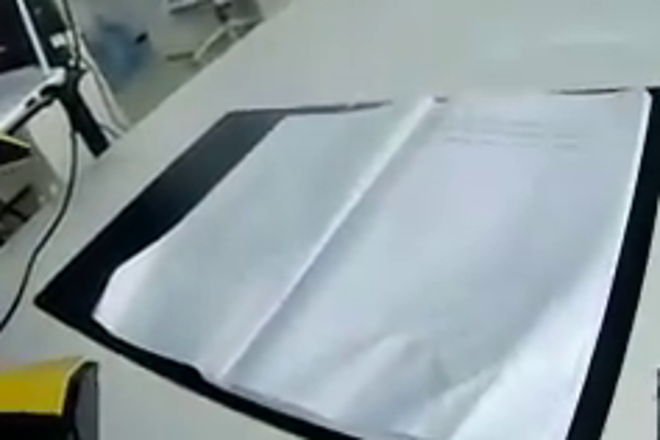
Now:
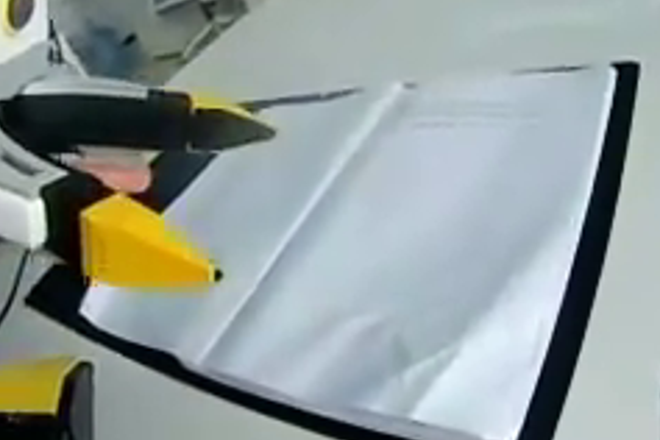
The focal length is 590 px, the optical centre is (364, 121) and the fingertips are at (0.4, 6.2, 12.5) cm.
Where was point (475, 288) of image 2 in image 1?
[515, 310]
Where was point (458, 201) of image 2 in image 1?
[494, 221]
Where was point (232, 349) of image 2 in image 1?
[258, 364]
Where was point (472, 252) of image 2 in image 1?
[509, 273]
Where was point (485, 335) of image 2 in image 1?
[526, 360]
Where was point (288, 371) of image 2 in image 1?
[319, 390]
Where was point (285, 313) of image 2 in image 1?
[314, 329]
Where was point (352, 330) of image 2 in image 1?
[387, 349]
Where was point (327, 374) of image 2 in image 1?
[361, 395]
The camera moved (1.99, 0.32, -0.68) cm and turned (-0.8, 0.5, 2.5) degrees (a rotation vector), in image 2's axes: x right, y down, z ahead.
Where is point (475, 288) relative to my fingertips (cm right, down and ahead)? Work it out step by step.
Same point in image 1: (515, 310)
Lens distortion: too large to triangulate
Estimated depth ≈ 28.6 cm
Right of the camera ≈ 5.6 cm
Down from the camera ≈ 8.4 cm
Offset = (right, down, depth) - fingertips = (5.6, 8.4, 28.6) - (0.4, 6.2, 12.5) = (5.2, 2.2, 16.1) cm
Between the fingers? no
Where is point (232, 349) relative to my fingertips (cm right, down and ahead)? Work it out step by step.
Same point in image 1: (258, 364)
Lens distortion: too large to triangulate
Estimated depth ≈ 31.8 cm
Right of the camera ≈ -7.7 cm
Down from the camera ≈ 13.2 cm
Offset = (right, down, depth) - fingertips = (-7.7, 13.2, 31.8) - (0.4, 6.2, 12.5) = (-8.1, 7.0, 19.3) cm
Between the fingers? no
